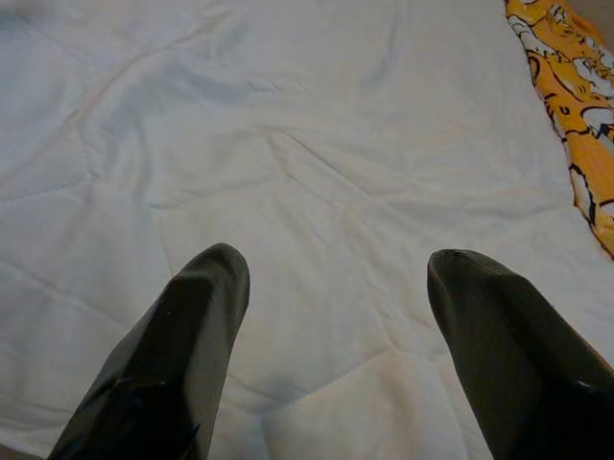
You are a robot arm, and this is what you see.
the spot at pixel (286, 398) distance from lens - 193 millimeters
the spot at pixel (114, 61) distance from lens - 228 millimeters
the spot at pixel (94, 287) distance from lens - 177 millimeters
